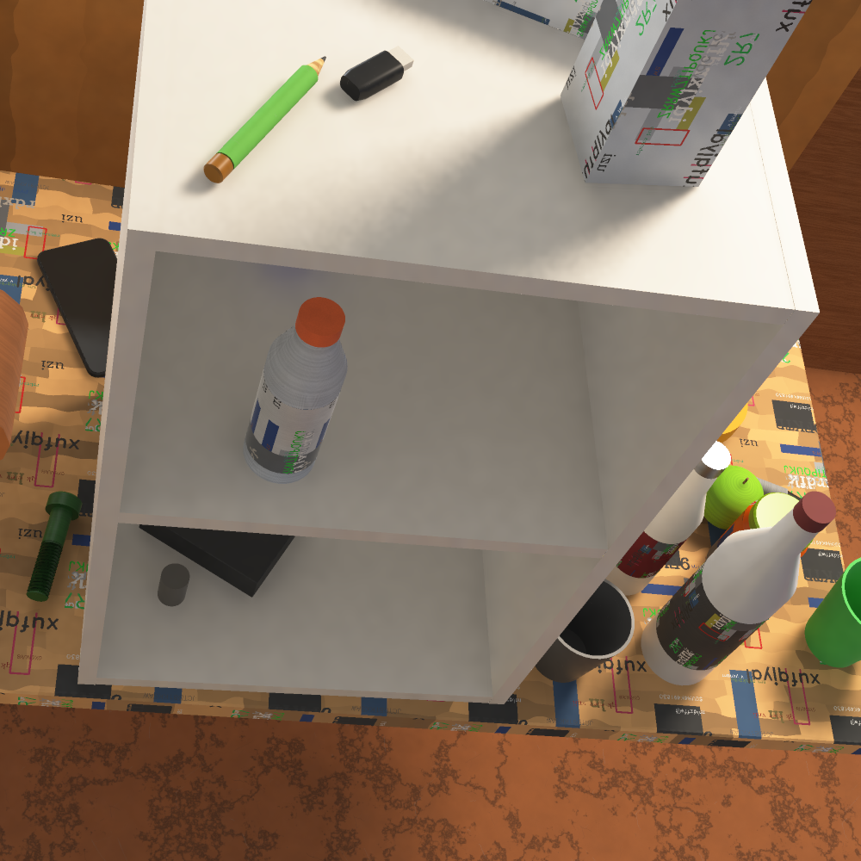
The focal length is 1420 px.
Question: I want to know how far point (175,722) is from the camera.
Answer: Roughly 2.12 m.

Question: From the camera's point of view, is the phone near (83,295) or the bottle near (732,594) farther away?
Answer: The phone.

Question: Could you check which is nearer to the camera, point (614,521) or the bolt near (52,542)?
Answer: Point (614,521).

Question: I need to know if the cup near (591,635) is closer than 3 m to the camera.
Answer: Yes.

